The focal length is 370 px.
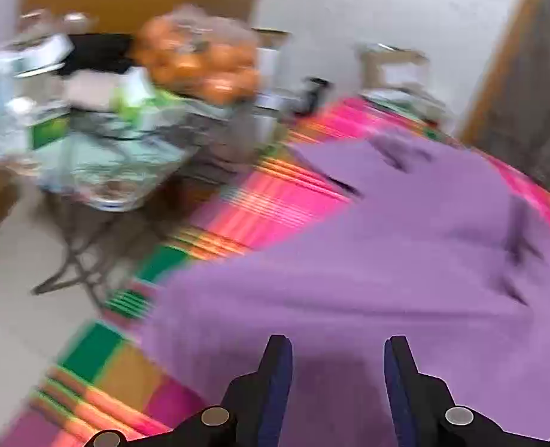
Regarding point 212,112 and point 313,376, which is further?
point 212,112

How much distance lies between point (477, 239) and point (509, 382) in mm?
148

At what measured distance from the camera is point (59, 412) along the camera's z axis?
0.476 ft

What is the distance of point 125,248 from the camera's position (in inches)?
46.78

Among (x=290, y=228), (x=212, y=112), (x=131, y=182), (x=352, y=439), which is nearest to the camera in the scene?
(x=352, y=439)

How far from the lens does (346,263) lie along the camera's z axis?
0.857 ft

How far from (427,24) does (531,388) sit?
1.359 metres

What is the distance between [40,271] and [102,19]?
2.851 feet

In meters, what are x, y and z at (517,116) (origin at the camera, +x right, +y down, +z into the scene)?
(1.116, -0.535, 1.423)

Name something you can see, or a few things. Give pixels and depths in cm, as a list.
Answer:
- purple garment [404,270]: 26.0 cm
- folding table [105,175]: 52.0 cm

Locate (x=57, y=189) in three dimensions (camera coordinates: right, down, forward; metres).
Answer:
(-0.330, -0.055, 0.486)

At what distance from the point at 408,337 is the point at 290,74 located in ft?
4.666

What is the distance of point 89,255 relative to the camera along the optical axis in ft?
3.693

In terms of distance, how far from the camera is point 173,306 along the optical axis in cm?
19.0

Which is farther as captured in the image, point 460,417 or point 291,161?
point 291,161

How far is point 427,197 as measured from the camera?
1.097 ft

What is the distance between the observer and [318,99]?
1.415m

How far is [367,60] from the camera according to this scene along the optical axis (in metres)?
1.231
